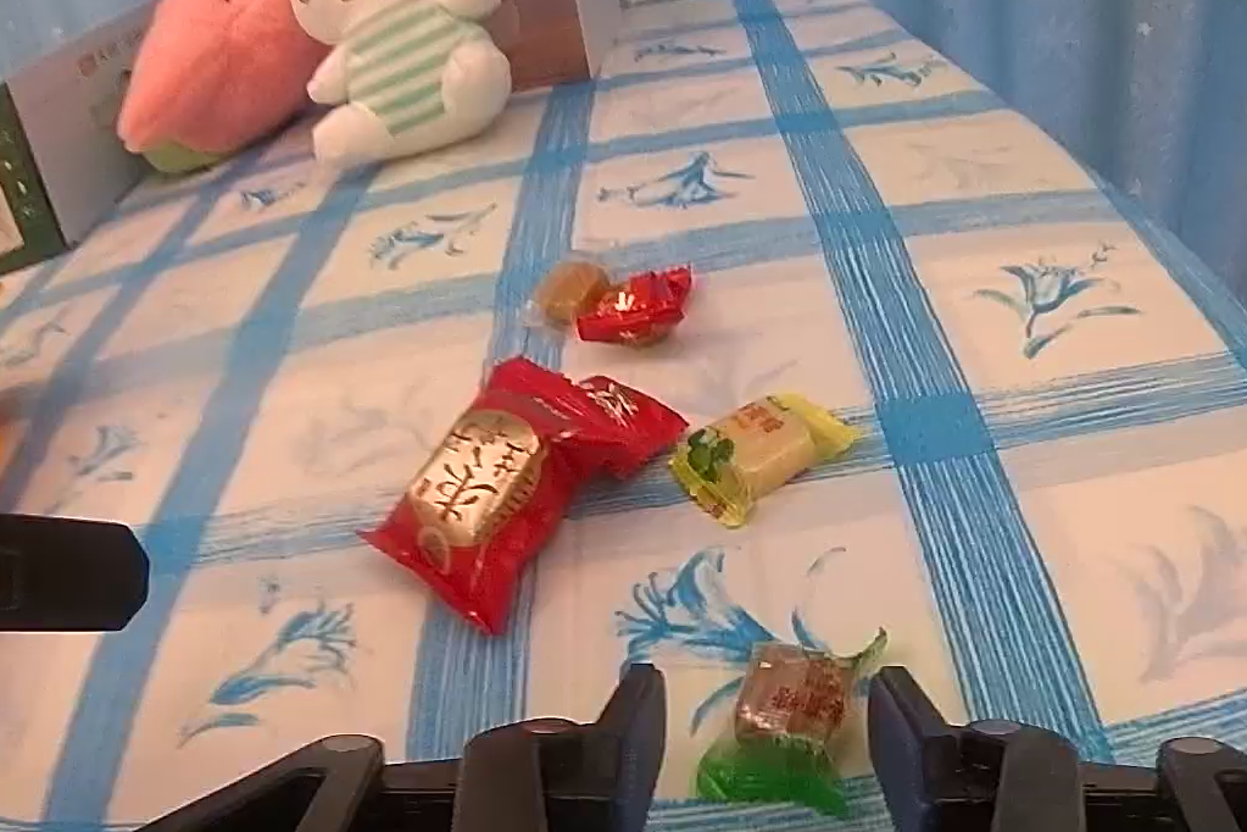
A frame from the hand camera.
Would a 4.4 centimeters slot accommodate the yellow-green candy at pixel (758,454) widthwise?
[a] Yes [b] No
a
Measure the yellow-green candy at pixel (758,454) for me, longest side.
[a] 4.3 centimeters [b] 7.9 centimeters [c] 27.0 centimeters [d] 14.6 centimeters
a
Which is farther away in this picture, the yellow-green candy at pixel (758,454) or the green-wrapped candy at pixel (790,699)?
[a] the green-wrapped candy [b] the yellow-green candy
b
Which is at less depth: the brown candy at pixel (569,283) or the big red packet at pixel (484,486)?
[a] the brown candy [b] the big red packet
b
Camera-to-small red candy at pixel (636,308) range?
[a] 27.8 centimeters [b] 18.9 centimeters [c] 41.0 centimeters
a
